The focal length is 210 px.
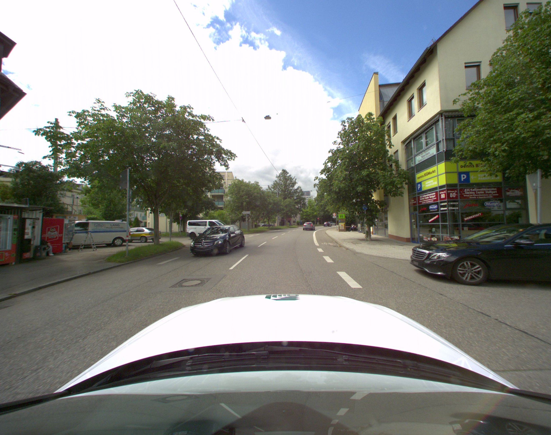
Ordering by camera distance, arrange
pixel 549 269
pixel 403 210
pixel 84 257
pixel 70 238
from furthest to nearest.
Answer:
pixel 403 210
pixel 70 238
pixel 84 257
pixel 549 269

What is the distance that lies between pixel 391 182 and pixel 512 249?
11.0 metres

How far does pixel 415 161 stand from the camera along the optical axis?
14.5m

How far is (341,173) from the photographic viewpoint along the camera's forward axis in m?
15.6

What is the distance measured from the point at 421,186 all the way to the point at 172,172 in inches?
651

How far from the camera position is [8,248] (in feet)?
26.4

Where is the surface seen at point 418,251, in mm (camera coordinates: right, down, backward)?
(4054, 1009, -5993)

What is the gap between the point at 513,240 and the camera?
15.8 ft

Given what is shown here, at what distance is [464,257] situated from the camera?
4979mm

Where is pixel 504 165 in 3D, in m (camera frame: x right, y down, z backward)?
(10.22, -2.27, -9.33)

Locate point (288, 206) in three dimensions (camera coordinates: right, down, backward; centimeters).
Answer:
(262, -259, -5811)

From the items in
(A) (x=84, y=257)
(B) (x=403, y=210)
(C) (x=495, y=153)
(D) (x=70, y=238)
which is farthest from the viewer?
(B) (x=403, y=210)

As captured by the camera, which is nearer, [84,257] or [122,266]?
[122,266]

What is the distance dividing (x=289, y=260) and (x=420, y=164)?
12.1m

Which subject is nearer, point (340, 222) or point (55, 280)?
point (55, 280)

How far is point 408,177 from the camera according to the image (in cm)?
1547

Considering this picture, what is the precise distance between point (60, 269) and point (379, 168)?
21.4m

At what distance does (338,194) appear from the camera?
16701 millimetres

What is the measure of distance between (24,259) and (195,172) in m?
8.53

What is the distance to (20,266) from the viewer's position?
8.11 metres

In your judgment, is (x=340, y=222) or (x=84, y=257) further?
(x=340, y=222)

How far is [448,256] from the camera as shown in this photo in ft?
16.6

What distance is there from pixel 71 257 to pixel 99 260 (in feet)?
8.07
